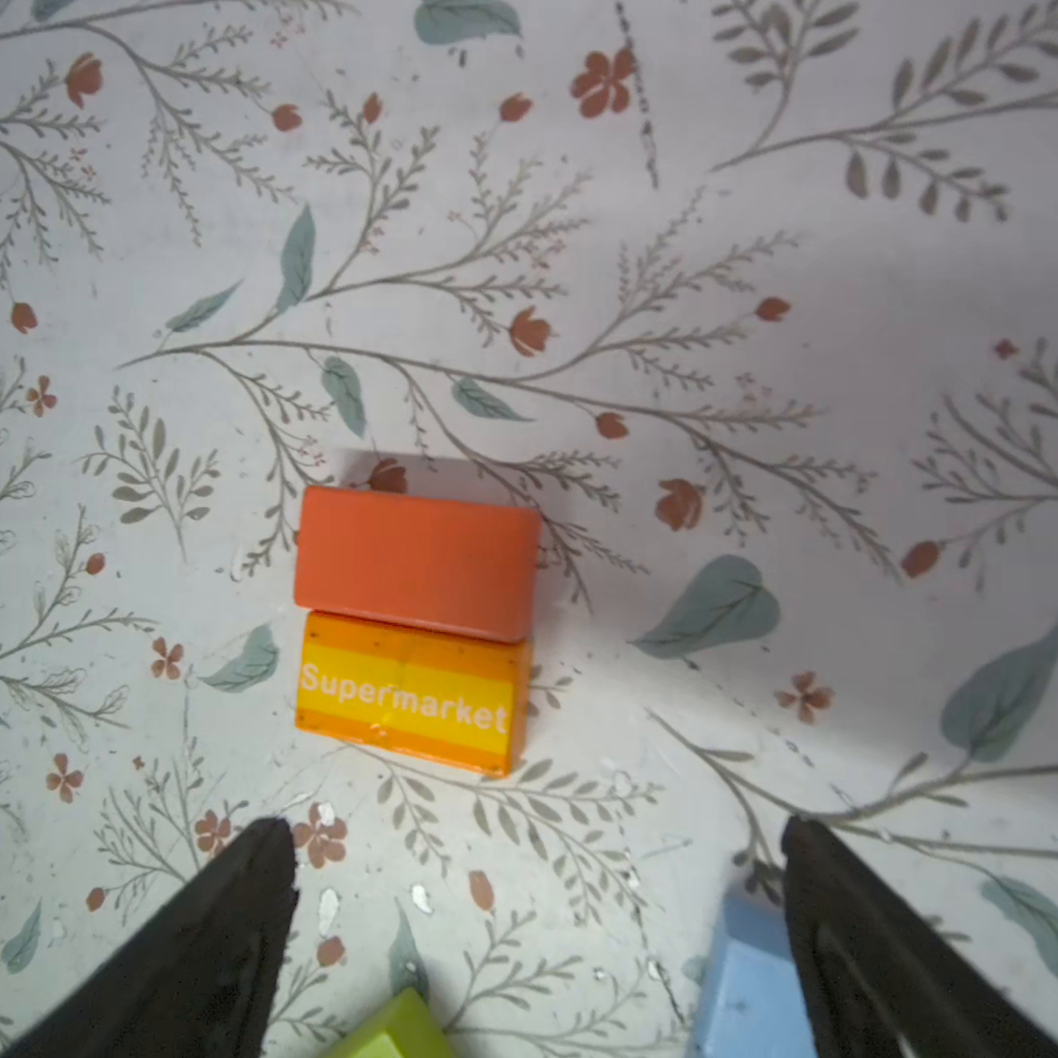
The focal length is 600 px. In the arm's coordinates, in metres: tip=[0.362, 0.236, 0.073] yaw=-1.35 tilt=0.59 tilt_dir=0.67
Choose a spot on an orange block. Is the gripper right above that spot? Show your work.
Orange block: at (417, 562)
Spot straight below the gripper: (596, 748)
Error right in the picture ≈ -0.040 m
Error up in the picture ≈ 0.043 m
Picture right, in the arm's axes = (cos(yaw), sin(yaw)) = (cos(-1.35), sin(-1.35)) = (0.219, -0.976)
Picture up, in the arm's axes = (-sin(yaw), cos(yaw)) = (0.976, 0.219)
Move = error right * picture right + error up * picture up = -0.040 * (0.219, -0.976) + 0.043 * (0.976, 0.219) = (0.033, 0.048) m
New position = tip + move = (0.362, 0.236) + (0.033, 0.048) = (0.395, 0.284) m
Distance to move = sqrt(0.033^2 + 0.048^2) = 0.058 m
Lined up (within 0.02 m)? 0.058 >= 0.02, so no
